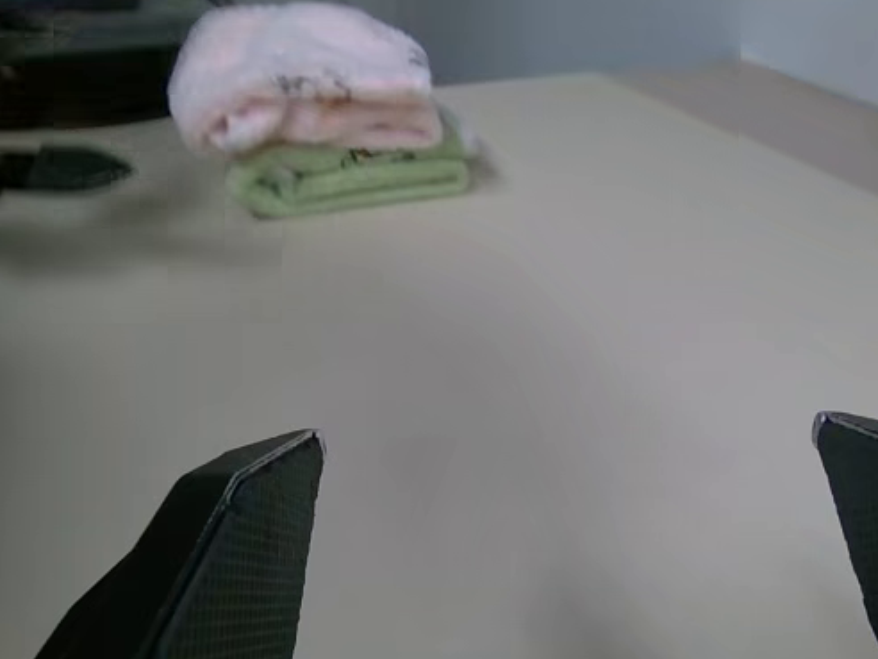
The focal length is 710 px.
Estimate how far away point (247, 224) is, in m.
0.45
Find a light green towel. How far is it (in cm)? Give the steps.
Position in the image: (282, 181)
Edges: (232, 193), (466, 152)
Size in pixels = √((466 - 232)² + (193 - 152)²) = 238 px
Real size ≈ 15.5 cm
Depth = focal length · real size / size in pixels = 710 · 15.5 / 238 = 46.2 cm
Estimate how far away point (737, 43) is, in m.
0.80
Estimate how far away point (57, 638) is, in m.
0.06
